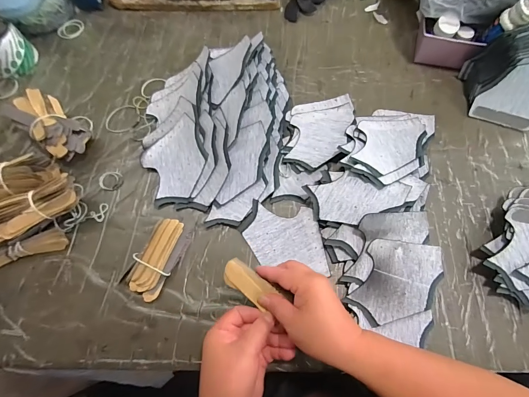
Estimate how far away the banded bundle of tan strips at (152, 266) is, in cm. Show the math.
Endpoints: (176, 219), (136, 293)
Real size ≈ 11.5 cm
Apparent size = √((176 - 136)² + (293 - 219)²) = 84 px
Focal length ≈ 290 px
Depth = focal length · real size / apparent size = 290 · 11.5 / 84 = 39.7 cm
